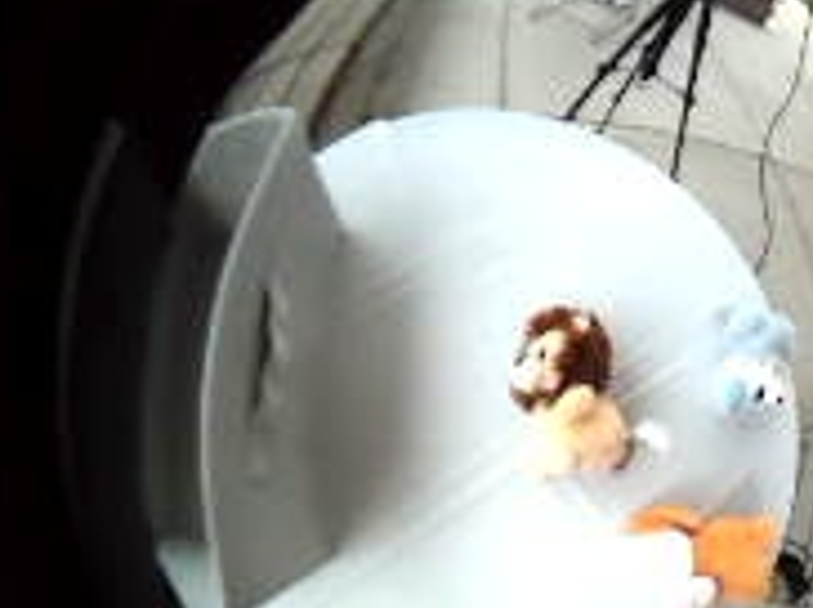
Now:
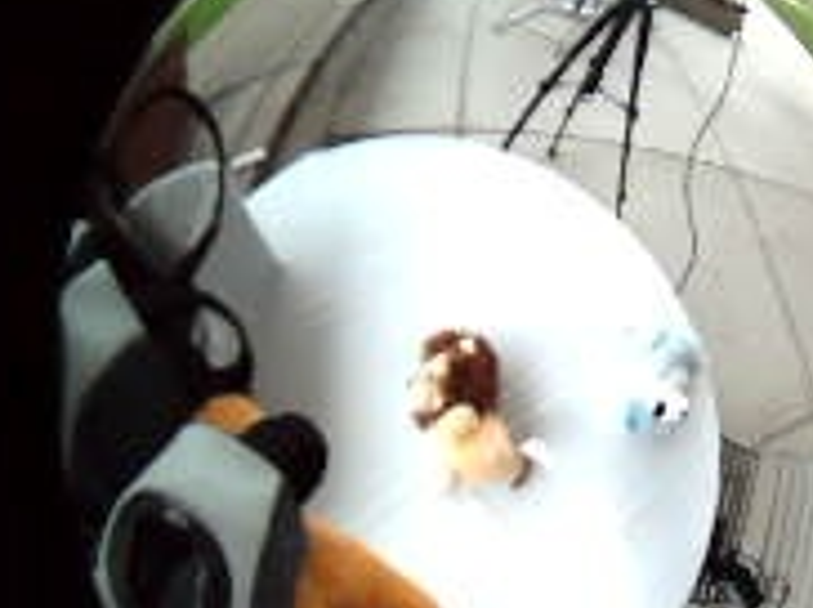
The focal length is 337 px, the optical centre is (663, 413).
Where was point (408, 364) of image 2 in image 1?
[511, 340]
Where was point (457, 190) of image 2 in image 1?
[542, 164]
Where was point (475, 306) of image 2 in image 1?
[571, 284]
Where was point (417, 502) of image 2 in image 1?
[513, 486]
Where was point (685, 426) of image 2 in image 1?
[778, 412]
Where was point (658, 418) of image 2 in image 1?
[758, 402]
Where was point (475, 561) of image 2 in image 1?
[574, 546]
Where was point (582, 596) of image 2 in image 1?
[676, 580]
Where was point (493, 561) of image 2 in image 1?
[592, 546]
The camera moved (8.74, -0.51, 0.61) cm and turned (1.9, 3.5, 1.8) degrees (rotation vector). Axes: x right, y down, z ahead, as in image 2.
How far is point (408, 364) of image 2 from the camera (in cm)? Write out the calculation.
In image 1: (511, 340)
Lens distortion: too large to triangulate
Depth ≈ 30.3 cm
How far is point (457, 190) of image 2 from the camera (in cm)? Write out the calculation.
In image 1: (542, 164)
Lens distortion: too large to triangulate
Depth ≈ 35.2 cm
